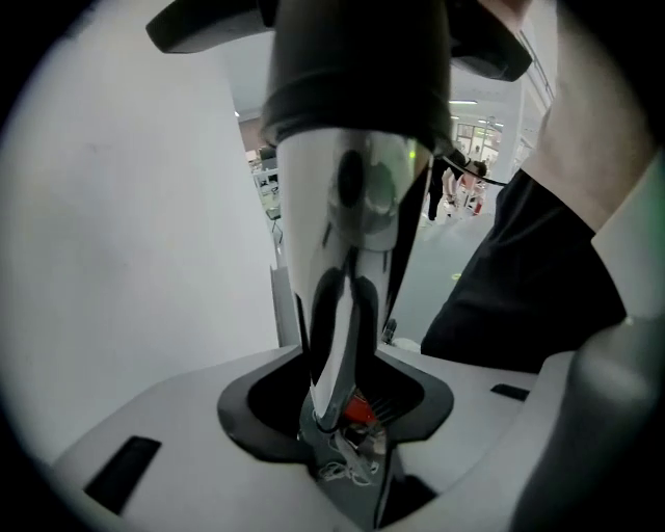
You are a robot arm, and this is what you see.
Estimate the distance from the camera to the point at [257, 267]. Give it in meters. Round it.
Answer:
0.95 m or so.
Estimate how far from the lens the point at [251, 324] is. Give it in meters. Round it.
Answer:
It's about 0.59 m away.
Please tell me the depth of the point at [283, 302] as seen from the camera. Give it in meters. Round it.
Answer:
It's about 1.13 m away.
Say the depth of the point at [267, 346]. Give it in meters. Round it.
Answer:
The depth is 0.66 m.
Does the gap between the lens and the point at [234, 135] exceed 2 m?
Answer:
No
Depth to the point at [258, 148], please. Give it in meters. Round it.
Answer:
The camera is 3.77 m from the point at [258, 148].
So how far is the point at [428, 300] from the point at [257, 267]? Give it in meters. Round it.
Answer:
Straight line: 1.28 m.
